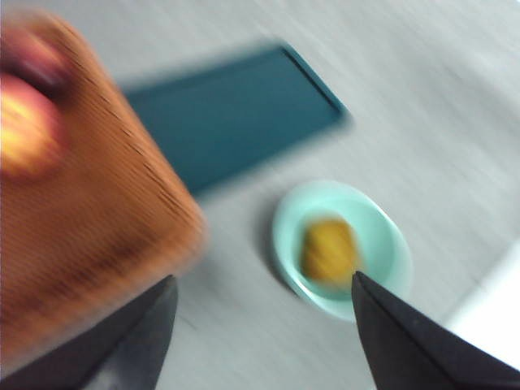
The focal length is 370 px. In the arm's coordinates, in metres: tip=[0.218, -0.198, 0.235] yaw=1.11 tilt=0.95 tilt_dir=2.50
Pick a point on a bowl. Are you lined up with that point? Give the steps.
Bowl: at (385, 235)
Spot straight below the gripper: (202, 372)
Offset right in the picture ≈ 0.159 m
Offset up in the picture ≈ 0.118 m
Picture right, in the arm's axes = (cos(yaw), sin(yaw)) = (cos(1.11), sin(1.11)) = (0.445, 0.896)
Picture up, in the arm's axes = (-sin(yaw), cos(yaw)) = (-0.896, 0.445)
Move = offset right × picture right + offset up × picture up = 0.159 × (0.445, 0.896) + 0.118 × (-0.896, 0.445) = (-0.035, 0.195) m
Target = tip + move = (0.218, -0.198) + (-0.035, 0.195) = (0.183, -0.003) m
Length of the move = √((-0.035)² + 0.195²) = 0.198 m
Lined up (within 0.02 m)? 0.198 ≥ 0.02, so no
